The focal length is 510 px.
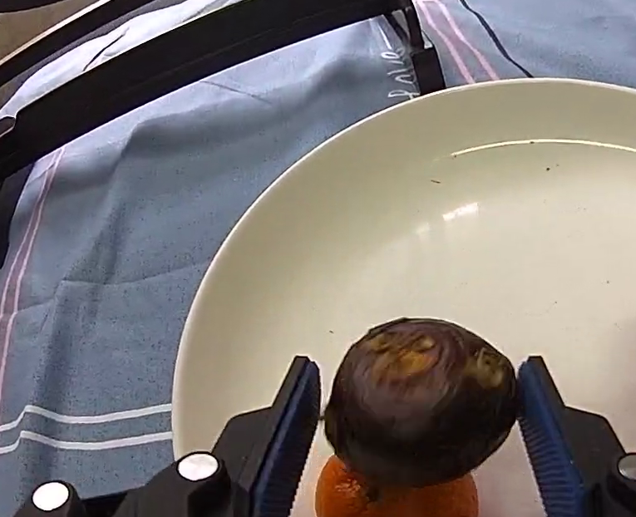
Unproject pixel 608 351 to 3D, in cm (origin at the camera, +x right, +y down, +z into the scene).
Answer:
(10.1, 3.4, 15.7)

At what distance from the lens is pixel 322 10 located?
0.312 metres

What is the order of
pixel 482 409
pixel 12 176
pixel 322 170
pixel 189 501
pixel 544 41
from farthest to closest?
pixel 12 176, pixel 544 41, pixel 322 170, pixel 482 409, pixel 189 501

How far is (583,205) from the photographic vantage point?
0.197m

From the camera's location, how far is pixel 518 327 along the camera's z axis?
176 mm

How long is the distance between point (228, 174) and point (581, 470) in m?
0.262

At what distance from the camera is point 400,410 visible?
9.6cm

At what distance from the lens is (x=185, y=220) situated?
0.283 m

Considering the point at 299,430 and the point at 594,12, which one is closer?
the point at 299,430

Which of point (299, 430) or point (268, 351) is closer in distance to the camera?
point (299, 430)

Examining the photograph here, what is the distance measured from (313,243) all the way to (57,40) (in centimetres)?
24.2

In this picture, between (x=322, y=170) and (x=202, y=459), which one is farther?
(x=322, y=170)

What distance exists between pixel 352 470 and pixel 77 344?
0.194 metres

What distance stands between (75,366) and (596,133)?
10.90 inches

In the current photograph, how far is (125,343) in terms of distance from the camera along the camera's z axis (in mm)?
240

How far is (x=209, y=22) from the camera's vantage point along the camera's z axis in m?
0.311

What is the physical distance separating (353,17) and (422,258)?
0.196 meters

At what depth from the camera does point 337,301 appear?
20.5 centimetres

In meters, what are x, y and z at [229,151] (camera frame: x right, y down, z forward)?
(-0.056, -0.066, 0.313)

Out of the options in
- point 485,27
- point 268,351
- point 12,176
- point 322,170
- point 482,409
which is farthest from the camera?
point 12,176

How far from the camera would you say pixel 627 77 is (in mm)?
246

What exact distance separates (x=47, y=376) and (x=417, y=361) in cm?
20.4

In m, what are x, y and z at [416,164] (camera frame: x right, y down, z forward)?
(0.044, -0.042, 0.224)
